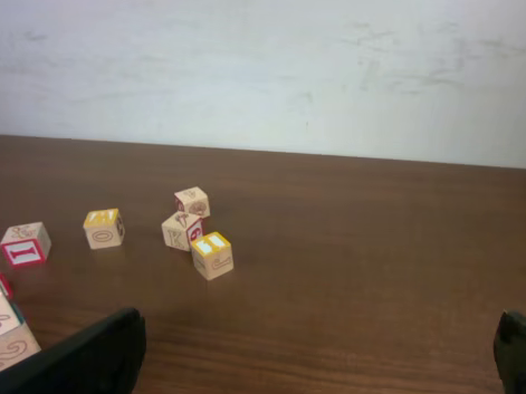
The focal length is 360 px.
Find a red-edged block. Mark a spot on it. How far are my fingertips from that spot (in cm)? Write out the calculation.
Where the fingertips would meet: at (317, 328), depth ≈ 9.5 cm
Red-edged block: at (25, 244), depth ≈ 36.2 cm
Ahead = object depth − fingertip depth = 36.2 − 9.5 = 26.7 cm
Right of the fingertips ≈ -29.6 cm
Down from the fingertips ≈ 1.5 cm
Total distance = √(ahead² + right² + down²) = √(26.7² + (-29.6)² + 1.5²) = 39.9 cm
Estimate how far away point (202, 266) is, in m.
0.357
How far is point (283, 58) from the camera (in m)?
0.573
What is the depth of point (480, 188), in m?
0.554
